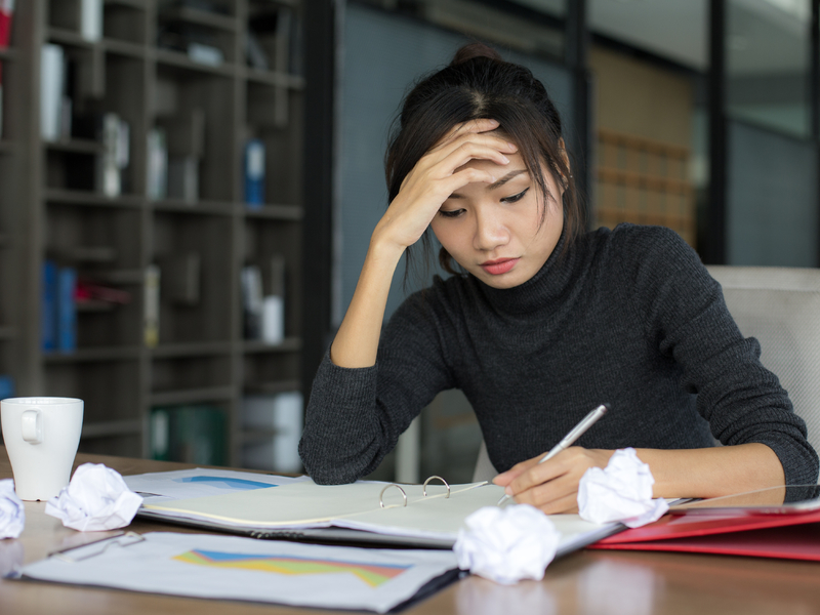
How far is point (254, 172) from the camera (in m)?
3.71
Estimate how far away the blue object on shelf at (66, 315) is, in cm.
307.4
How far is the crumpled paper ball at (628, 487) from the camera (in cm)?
67.2
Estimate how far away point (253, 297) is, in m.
3.73
